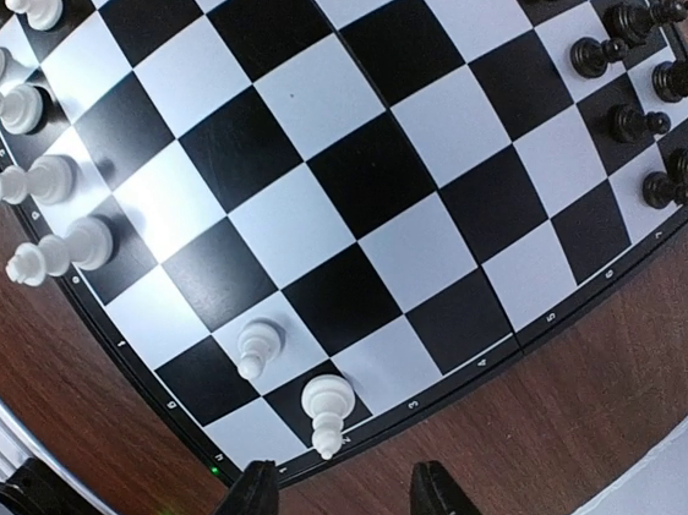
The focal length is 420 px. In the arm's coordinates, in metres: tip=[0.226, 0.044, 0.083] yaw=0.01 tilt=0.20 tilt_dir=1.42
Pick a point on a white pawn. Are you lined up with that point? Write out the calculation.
White pawn: at (328, 404)
Where the gripper would land: (338, 378)
Gap right in the picture: about -0.004 m
Gap up in the picture: about -0.007 m
Picture right, in the arm's axes = (cos(yaw), sin(yaw)) = (cos(0.01), sin(0.01)) = (1.000, 0.010)
Picture up, in the arm's axes = (-sin(yaw), cos(yaw)) = (-0.010, 1.000)
Move = gap right * picture right + gap up * picture up = -0.004 * (1.000, 0.010) + (-0.007) * (-0.010, 1.000) = (-0.004, -0.007) m
Target = tip + move = (0.226, 0.044) + (-0.004, -0.007) = (0.222, 0.037) m
Distance to move = sqrt((-0.004)^2 + (-0.007)^2) = 0.008 m
Lined up (within 0.02 m)? 0.008 < 0.02, so yes
